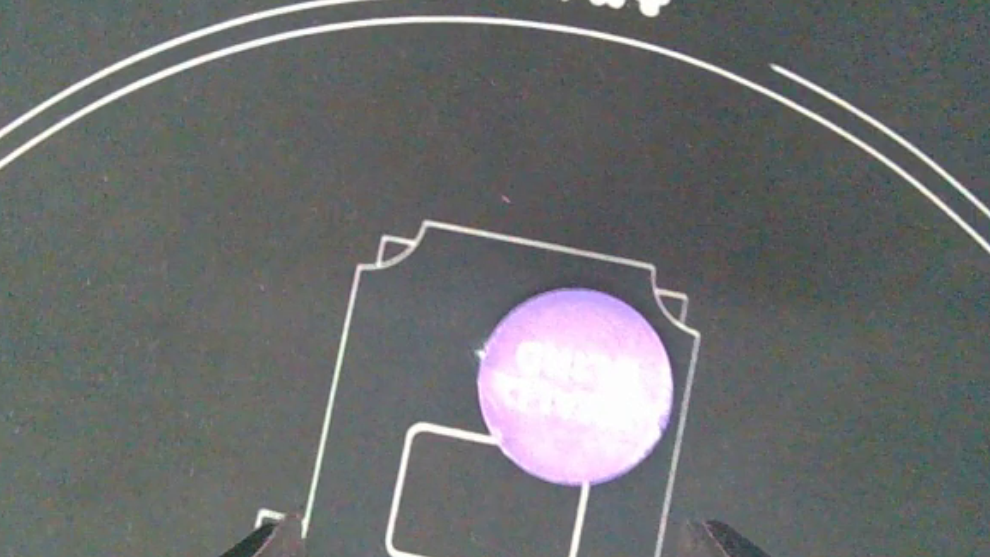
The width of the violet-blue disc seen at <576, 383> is 4.7 cm.
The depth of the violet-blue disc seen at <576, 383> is 16.1 cm.
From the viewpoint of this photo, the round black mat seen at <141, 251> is 16.9 cm away.
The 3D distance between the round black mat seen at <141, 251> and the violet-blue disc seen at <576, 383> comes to 11.4 cm.
